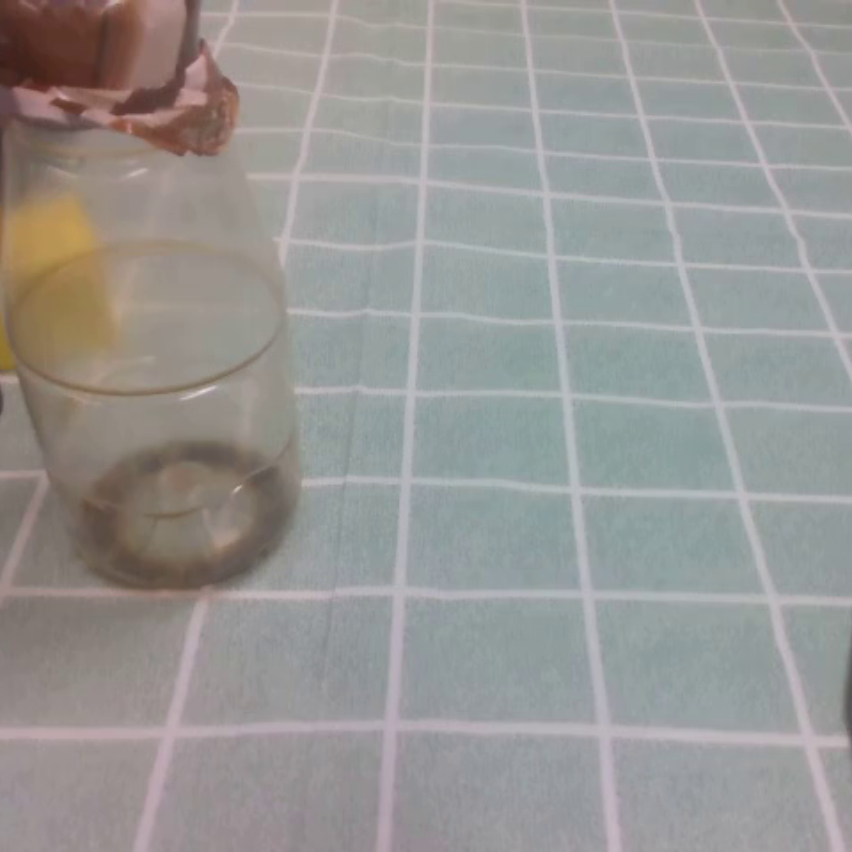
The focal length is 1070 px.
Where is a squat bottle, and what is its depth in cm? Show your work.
Pixel: (151, 354)
Edges: (17, 363), (290, 342)
Size in the image = √((290 − 17)² + (363 − 342)²) = 274 px
Actual size ≈ 6.5 cm
Distance from the camera = focal length × actual size / size in the image = 1070 × 6.5 / 274 = 25.4 cm
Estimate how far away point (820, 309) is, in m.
0.46
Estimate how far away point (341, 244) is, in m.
0.46
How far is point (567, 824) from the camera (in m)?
0.26
